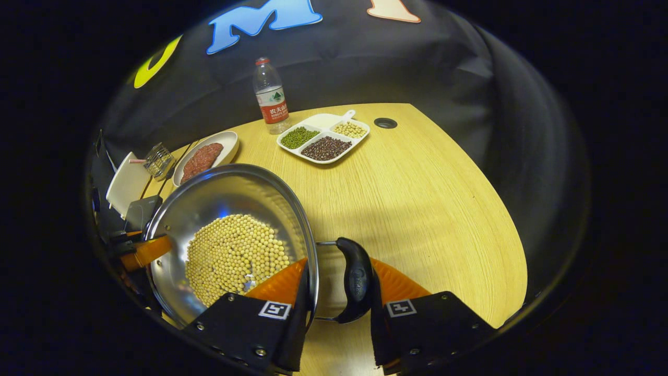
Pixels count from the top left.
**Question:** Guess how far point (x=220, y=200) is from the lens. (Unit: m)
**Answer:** 0.204 m

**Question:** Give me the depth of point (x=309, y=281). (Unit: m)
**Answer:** 0.104 m

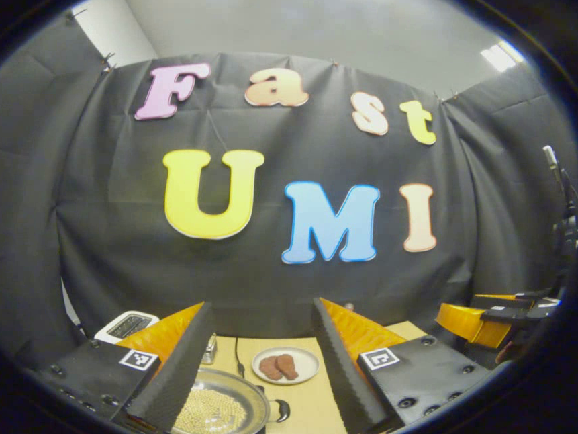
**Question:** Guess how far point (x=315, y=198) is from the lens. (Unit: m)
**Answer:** 0.716 m

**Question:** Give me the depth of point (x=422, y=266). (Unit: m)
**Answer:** 0.814 m

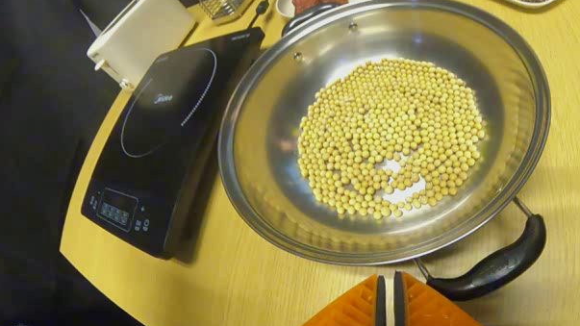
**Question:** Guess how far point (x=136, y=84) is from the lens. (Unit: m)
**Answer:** 0.523 m

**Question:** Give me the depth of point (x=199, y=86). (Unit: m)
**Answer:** 0.380 m

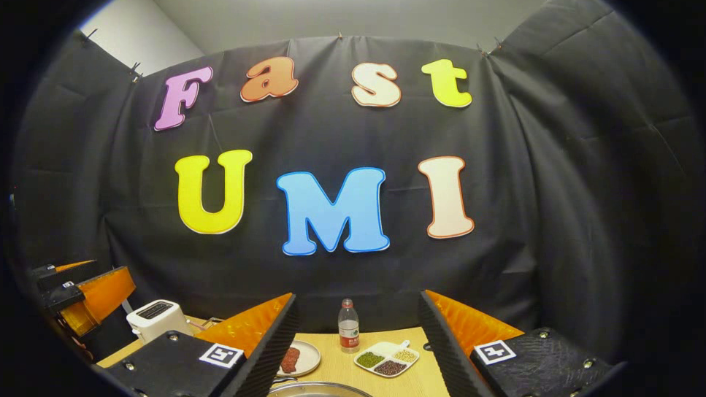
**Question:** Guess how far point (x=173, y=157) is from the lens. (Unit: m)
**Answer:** 0.690 m

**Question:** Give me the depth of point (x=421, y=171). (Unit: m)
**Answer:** 0.739 m

